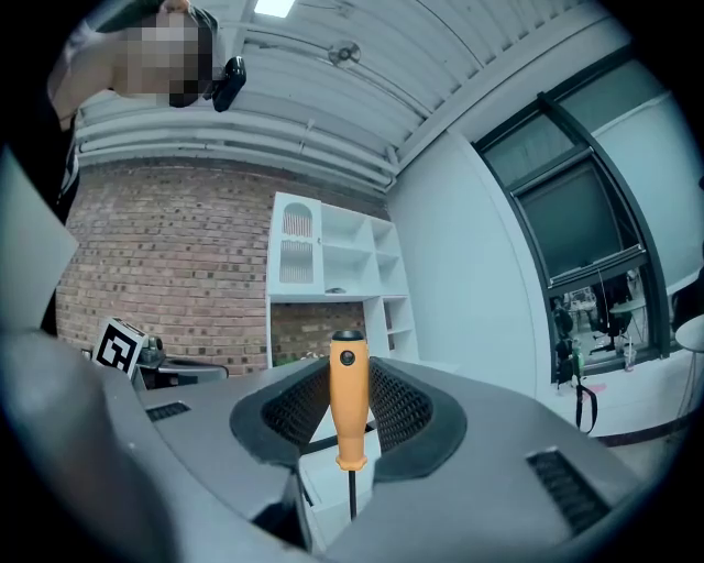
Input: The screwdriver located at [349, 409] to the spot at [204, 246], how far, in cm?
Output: 131.0 cm
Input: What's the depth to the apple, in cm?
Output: can't see any apple
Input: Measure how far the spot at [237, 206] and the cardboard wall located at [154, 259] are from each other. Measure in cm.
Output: no cardboard wall in view
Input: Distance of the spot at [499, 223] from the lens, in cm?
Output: 92.5 cm
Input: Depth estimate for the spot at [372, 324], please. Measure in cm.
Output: 118.2 cm
